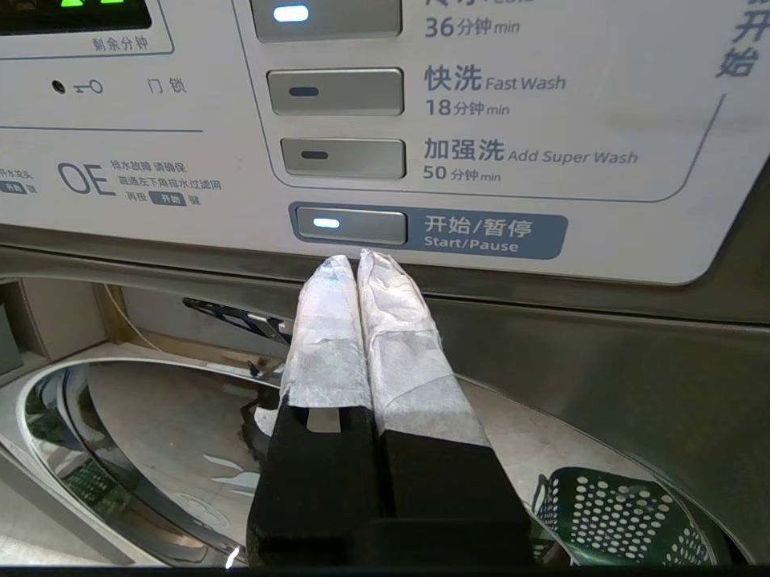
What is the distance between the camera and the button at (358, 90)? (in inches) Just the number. 4.4
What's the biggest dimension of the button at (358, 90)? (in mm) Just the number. 29
